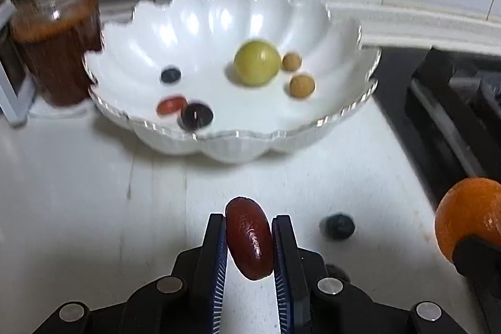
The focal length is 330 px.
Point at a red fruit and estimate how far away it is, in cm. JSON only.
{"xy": [248, 227], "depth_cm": 11.5}
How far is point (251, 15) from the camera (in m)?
0.40
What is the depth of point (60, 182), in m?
0.26
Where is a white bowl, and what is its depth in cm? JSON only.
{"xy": [195, 34], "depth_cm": 39.1}
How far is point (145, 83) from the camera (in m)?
0.33
